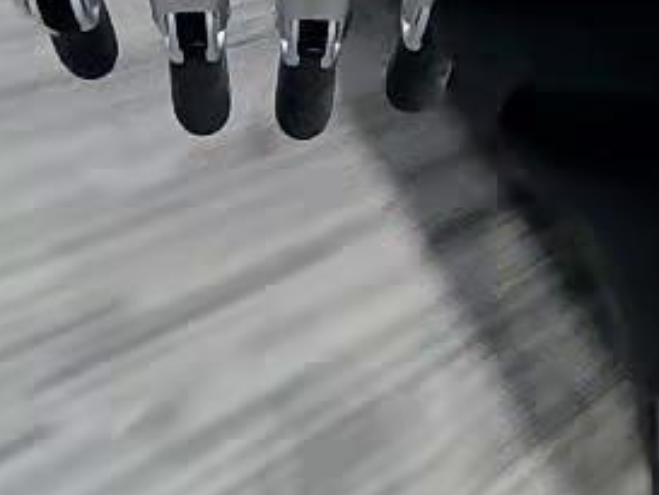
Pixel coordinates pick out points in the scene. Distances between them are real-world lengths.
How long would a straight line from the spot at pixel <160, 409> to the spot at pixel <399, 356> be? Reply in plain English.

roughly 25cm

depth from camera for the spot at pixel <546, 332>
Reply in plain English.

87cm, roughly.

For the spot at pixel <399, 356> and the spot at pixel <160, 409>, whose distance to the camera is larger? Reply in plain English.

I think the spot at pixel <399, 356>.

what is distance of the spot at pixel <486, 370> to the camera
Reply in plain English.

Its depth is about 81cm.

Q: distance between the spot at pixel <423, 476> and the spot at pixel <546, 332>? Reply in plain English.

Around 24cm, point to point.

If you stretched a string from the spot at pixel <486, 370> straight to the spot at pixel <409, 351>, how long would it be? Reply in plain English.

Approximately 9cm.

How much distance separates the camera from the spot at pixel <409, 351>? Reply in plain English.

Approximately 78cm.

From the camera, how far is the spot at pixel <457, 382>? Reply in plain English.

79cm, roughly.

